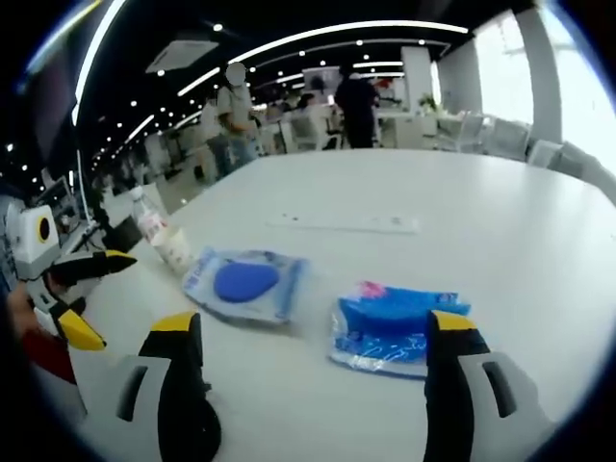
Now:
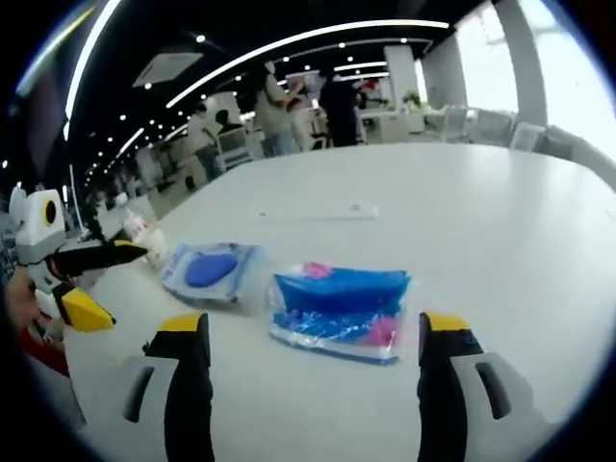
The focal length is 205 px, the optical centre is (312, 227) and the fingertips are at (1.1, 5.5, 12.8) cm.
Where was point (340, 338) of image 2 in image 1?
[401, 359]
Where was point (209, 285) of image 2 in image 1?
[248, 301]
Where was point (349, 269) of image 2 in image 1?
[402, 290]
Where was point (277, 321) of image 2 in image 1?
[339, 346]
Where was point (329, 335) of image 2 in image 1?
[391, 357]
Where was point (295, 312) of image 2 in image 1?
[354, 335]
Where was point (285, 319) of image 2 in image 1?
[345, 342]
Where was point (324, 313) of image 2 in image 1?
[385, 336]
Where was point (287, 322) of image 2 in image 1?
[347, 346]
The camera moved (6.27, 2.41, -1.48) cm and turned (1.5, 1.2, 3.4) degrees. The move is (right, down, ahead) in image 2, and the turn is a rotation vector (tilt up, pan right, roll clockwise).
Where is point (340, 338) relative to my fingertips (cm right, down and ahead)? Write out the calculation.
In image 1: (401, 359)
Lens distortion: too large to triangulate
Estimated depth ≈ 16.4 cm
Right of the camera ≈ 2.5 cm
Down from the camera ≈ 10.1 cm
From the fingertips = (right, down, depth) - fingertips = (2.5, 10.1, 16.4) - (1.1, 5.5, 12.8) = (1.4, 4.6, 3.6) cm
Is that point where the fingertips would close? no
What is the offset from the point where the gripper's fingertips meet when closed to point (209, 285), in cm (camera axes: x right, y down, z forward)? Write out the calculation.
In image 1: (248, 301)
Lens distortion: too large to triangulate
Estimated depth ≈ 25.4 cm
Right of the camera ≈ -14.5 cm
Down from the camera ≈ 8.2 cm
From the fingertips = (right, down, depth) - fingertips = (-14.5, 8.2, 25.4) - (1.1, 5.5, 12.8) = (-15.6, 2.7, 12.6) cm
Is that point where the fingertips would close? no
